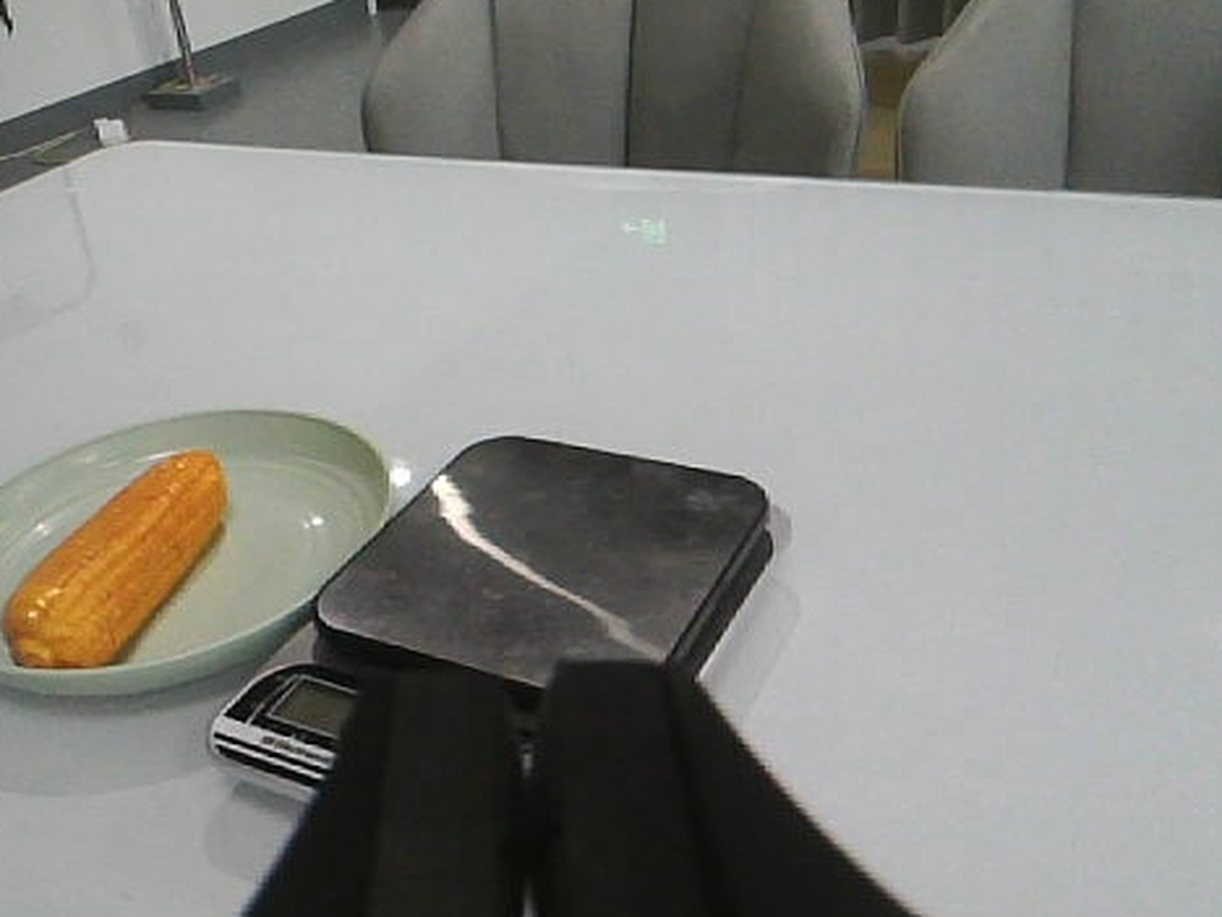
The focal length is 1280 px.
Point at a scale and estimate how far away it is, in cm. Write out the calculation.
Location: (541, 555)
Opposite edges: (239, 692), (760, 489)
Apparent size = √((760 - 239)² + (692 - 489)²) = 559 px
Actual size ≈ 20.8 cm
Distance = focal length × actual size / apparent size = 1280 × 20.8 / 559 = 47.6 cm
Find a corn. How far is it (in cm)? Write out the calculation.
Location: (90, 599)
Opposite edges: (81, 525), (160, 605)
Apparent size = √((160 - 81)² + (605 - 525)²) = 112 px
Actual size ≈ 4.5 cm
Distance = focal length × actual size / apparent size = 1280 × 4.5 / 112 = 51.4 cm
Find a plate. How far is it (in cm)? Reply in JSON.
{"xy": [309, 482], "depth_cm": 60.0}
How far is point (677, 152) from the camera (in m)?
1.243
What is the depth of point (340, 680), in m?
0.447
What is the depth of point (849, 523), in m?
0.538
